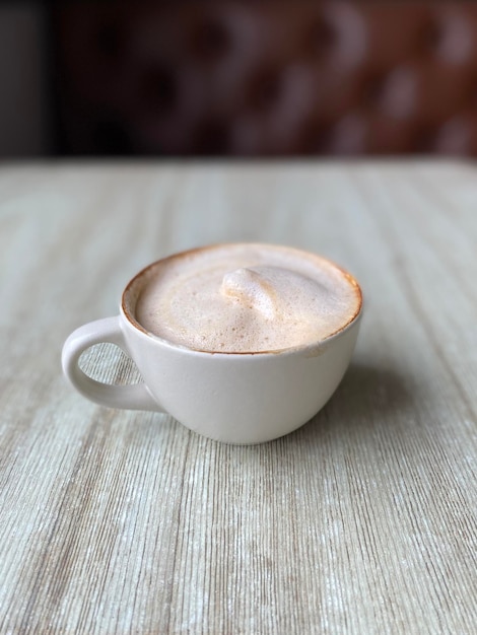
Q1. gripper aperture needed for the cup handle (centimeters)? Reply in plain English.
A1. I'd put it at 2.9 cm.

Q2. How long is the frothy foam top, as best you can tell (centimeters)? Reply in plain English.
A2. Best guess, 10.0 cm.

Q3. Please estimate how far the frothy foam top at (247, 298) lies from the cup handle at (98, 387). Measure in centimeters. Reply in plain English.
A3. Around 8.0 cm, point to point.

